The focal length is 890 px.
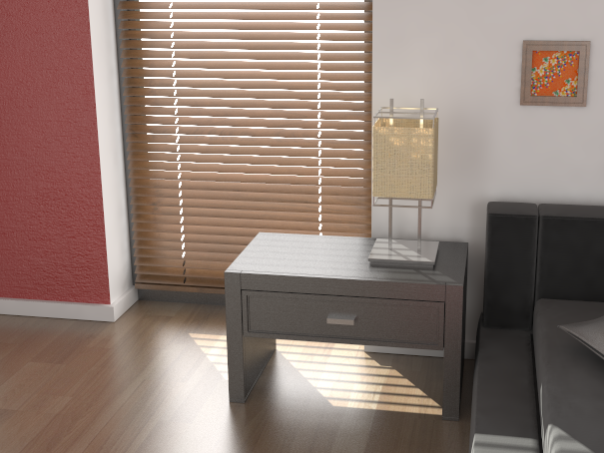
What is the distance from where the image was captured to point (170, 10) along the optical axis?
3.24m

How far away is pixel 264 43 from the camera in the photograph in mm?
3147

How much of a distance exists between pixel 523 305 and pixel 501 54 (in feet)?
2.57

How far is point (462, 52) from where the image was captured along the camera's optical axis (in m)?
2.73

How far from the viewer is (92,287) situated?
11.0 ft

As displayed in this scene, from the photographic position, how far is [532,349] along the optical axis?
268cm

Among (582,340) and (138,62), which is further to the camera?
(138,62)

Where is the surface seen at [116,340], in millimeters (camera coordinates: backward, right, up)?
(-3206, -661, -406)

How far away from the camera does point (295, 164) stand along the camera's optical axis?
3234 millimetres

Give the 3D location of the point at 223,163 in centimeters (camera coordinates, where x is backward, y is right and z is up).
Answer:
(-329, -29, 24)

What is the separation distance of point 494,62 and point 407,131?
0.42 m

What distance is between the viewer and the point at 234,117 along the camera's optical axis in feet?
10.6

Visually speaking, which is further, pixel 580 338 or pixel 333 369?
pixel 333 369

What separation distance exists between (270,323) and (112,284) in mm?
952

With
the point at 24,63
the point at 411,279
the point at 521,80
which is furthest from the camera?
the point at 24,63

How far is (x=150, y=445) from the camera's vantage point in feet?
8.27

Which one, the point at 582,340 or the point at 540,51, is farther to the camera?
the point at 540,51

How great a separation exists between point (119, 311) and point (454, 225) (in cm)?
134

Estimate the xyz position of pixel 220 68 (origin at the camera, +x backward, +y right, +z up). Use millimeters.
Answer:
(-3186, -295, 571)

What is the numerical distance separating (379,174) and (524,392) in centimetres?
74

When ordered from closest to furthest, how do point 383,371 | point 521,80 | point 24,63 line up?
point 521,80
point 383,371
point 24,63

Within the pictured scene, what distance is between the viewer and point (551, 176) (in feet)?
9.12

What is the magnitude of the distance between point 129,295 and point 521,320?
5.07ft
